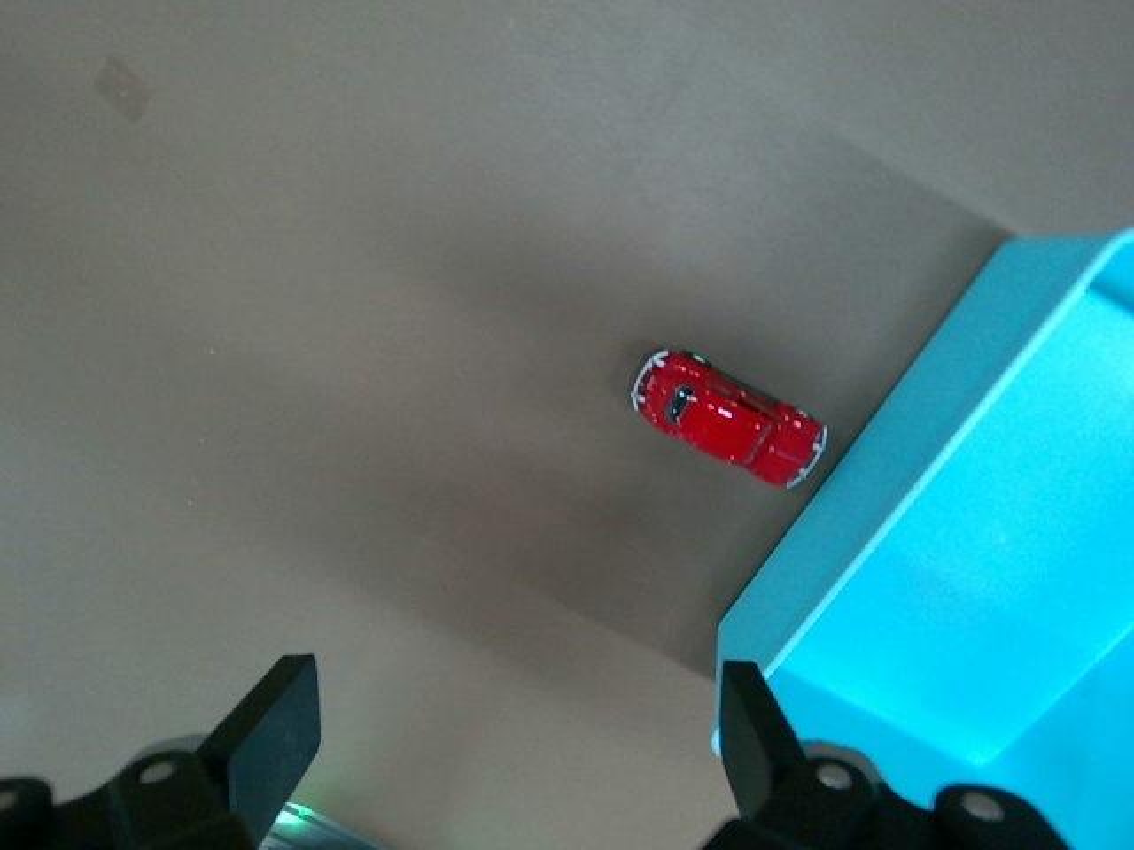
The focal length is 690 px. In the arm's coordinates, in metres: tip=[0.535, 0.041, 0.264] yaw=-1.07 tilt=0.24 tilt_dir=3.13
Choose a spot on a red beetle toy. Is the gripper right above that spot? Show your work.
Red beetle toy: at (730, 415)
Spot straight below the gripper: (600, 386)
Offset right in the picture ≈ 0.075 m
Offset up in the picture ≈ -0.005 m
Picture right, in the arm's axes = (cos(yaw), sin(yaw)) = (cos(-1.07), sin(-1.07)) = (0.480, -0.877)
Picture up, in the arm's axes = (-sin(yaw), cos(yaw)) = (0.877, 0.480)
Move = offset right × picture right + offset up × picture up = 0.075 × (0.480, -0.877) + (-0.005) × (0.877, 0.480) = (0.032, -0.068) m
New position = tip + move = (0.535, 0.041) + (0.032, -0.068) = (0.567, -0.027) m
Distance to move = √(0.032² + (-0.068)²) = 0.075 m
Lined up (within 0.02 m)? 0.075 ≥ 0.02, so no
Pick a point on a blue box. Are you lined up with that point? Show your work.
Blue box: at (957, 567)
Spot straight below the gripper: (600, 386)
Offset right in the picture ≈ 0.228 m
Offset up in the picture ≈ -0.115 m
Picture right, in the arm's axes = (cos(yaw), sin(yaw)) = (cos(-1.07), sin(-1.07)) = (0.480, -0.877)
Picture up, in the arm's axes = (-sin(yaw), cos(yaw)) = (0.877, 0.480)
Move = offset right × picture right + offset up × picture up = 0.228 × (0.480, -0.877) + (-0.115) × (0.877, 0.480) = (0.009, -0.255) m
New position = tip + move = (0.535, 0.041) + (0.009, -0.255) = (0.544, -0.214) m
Distance to move = √(0.009² + (-0.255)²) = 0.255 m
Lined up (within 0.02 m)? 0.255 ≥ 0.02, so no
